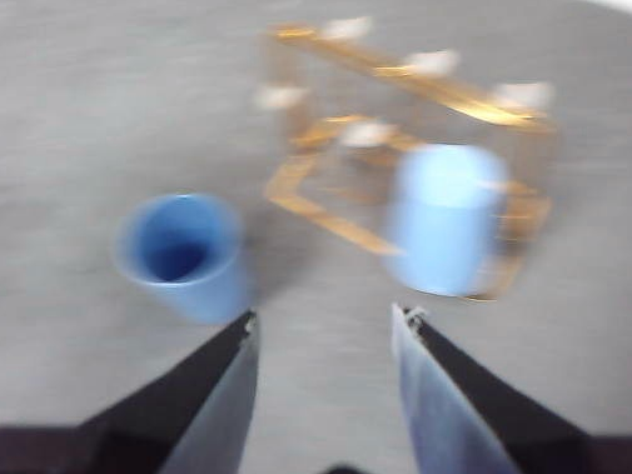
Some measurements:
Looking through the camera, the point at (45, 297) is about 21 inches away.
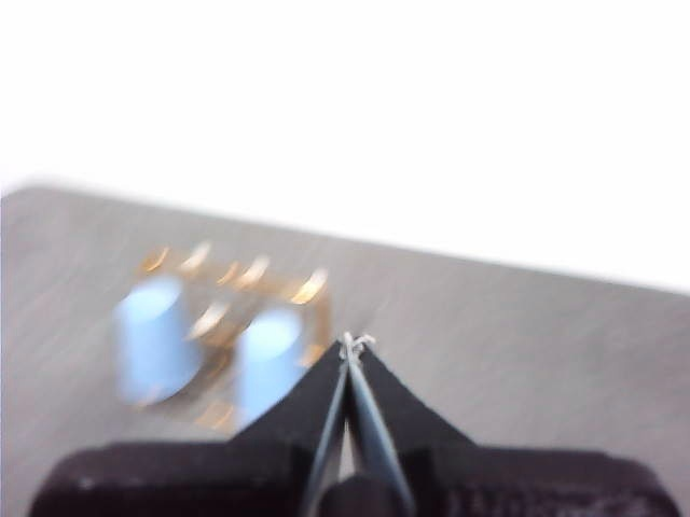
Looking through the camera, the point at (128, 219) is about 36 inches away.
